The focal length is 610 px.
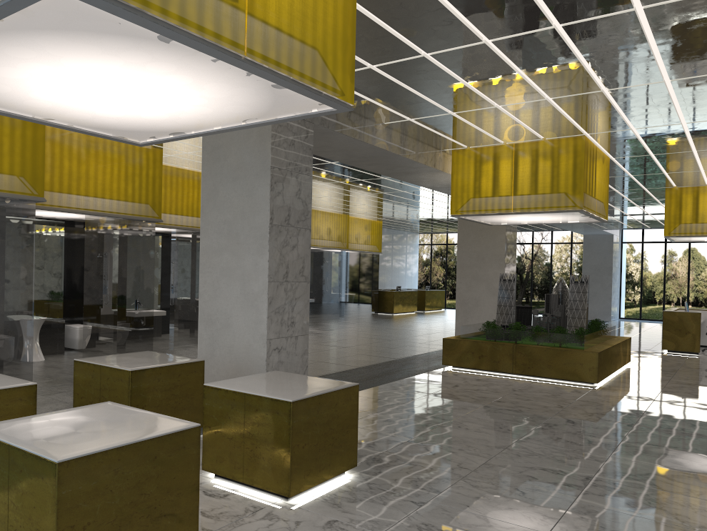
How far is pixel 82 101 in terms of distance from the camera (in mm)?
5503

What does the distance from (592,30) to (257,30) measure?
6.09 m

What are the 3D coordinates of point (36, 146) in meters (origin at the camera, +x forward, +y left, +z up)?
(11.22, 6.26, 2.41)

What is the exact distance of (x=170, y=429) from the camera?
502cm

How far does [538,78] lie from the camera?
11332 millimetres

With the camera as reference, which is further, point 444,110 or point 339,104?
point 444,110

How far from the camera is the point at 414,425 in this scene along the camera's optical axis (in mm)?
10787

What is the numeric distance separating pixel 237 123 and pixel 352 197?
21.2m

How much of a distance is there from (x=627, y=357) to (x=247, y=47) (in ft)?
60.1

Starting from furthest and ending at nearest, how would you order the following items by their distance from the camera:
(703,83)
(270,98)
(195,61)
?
(703,83), (270,98), (195,61)

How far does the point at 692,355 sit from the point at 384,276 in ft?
77.7

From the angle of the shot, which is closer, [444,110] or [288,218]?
[288,218]

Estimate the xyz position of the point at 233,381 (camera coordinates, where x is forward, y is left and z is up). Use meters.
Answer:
(7.48, 1.48, -1.45)

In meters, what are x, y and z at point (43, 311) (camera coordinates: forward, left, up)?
(15.47, 8.45, -1.28)

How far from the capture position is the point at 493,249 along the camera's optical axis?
22.9 metres

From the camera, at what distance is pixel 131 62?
4.54m

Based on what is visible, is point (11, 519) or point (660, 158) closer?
point (11, 519)

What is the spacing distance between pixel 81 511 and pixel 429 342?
821 inches

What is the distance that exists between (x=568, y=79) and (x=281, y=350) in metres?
6.69

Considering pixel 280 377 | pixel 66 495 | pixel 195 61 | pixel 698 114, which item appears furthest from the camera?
pixel 698 114

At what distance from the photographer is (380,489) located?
24.4 feet

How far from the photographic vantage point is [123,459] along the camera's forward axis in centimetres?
448

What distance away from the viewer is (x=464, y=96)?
40.2ft
